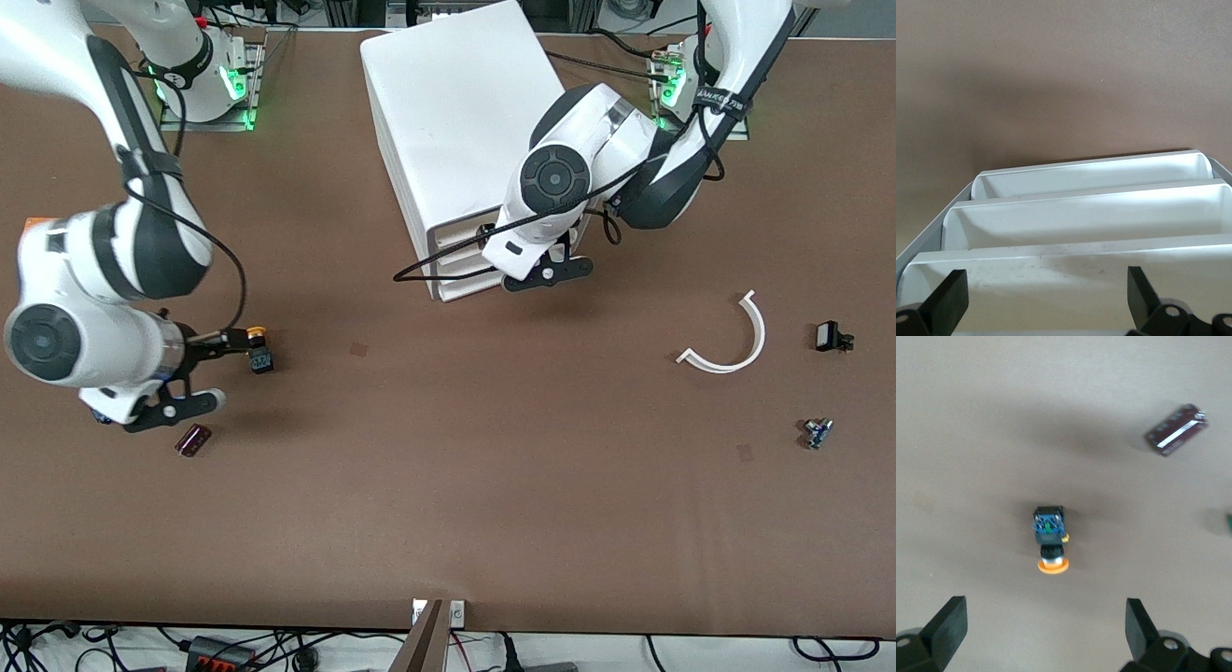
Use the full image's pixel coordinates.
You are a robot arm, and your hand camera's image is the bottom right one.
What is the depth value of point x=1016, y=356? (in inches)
Looks like 11.0 in.

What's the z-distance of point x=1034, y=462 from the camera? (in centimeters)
32.0 cm or so.

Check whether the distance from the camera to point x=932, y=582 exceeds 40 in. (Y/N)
N

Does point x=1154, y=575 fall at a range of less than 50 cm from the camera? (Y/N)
Y

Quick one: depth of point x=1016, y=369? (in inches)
It's roughly 11.2 in from the lens.

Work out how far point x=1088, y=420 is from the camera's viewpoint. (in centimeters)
Around 29.5 cm.

